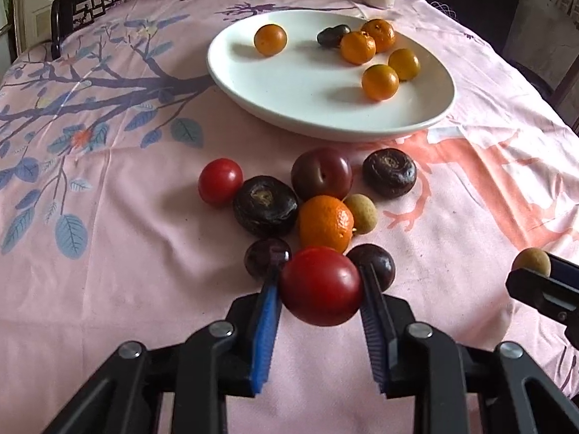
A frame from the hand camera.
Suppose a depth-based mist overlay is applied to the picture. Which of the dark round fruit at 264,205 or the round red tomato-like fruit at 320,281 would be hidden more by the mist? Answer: the dark round fruit
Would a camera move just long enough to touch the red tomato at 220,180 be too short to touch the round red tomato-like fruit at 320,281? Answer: no
